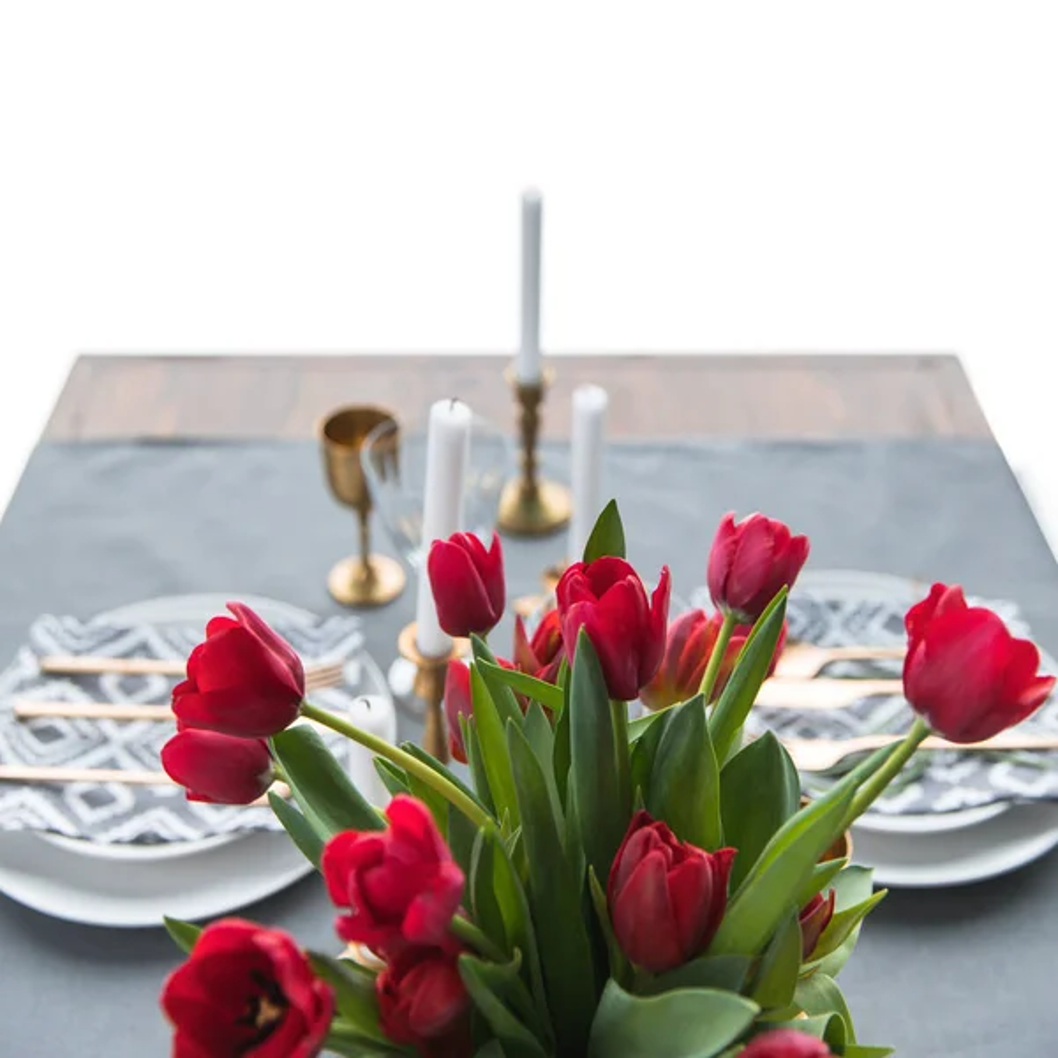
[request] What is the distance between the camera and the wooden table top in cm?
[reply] 190cm.
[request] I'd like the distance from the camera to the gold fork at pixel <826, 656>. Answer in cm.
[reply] 153cm.
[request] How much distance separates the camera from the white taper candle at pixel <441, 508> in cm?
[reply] 133cm.
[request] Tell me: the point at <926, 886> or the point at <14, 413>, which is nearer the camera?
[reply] The point at <926, 886>.
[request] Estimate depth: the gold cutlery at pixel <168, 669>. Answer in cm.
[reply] 153cm.
